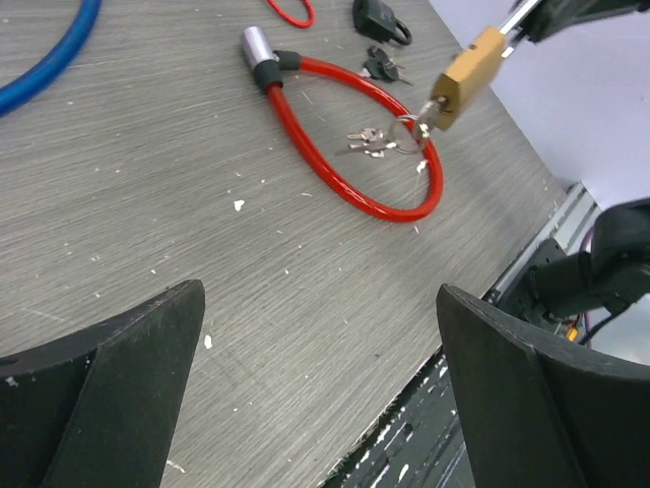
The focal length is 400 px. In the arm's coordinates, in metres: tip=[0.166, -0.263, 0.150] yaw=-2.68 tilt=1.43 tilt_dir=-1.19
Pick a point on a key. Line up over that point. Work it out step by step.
Key: at (424, 114)
Where the gripper would land: (212, 364)
Error right in the image ~ 0.009 m
Error up in the image ~ 0.048 m
Image right, in the arm's axes = (cos(yaw), sin(yaw)) = (cos(-2.68), sin(-2.68)) = (-0.895, -0.445)
Image up, in the arm's axes = (-sin(yaw), cos(yaw)) = (0.445, -0.895)
Move = error right * image right + error up * image up = 0.009 * (-0.895, -0.445) + 0.048 * (0.445, -0.895) = (0.013, -0.047) m
Target = tip + move = (0.166, -0.263) + (0.013, -0.047) = (0.179, -0.310) m
Length of the move = sqrt(0.013**2 + (-0.047)**2) = 0.049 m
Lined up already (within 0.02 m)? 0.049 >= 0.02, so no
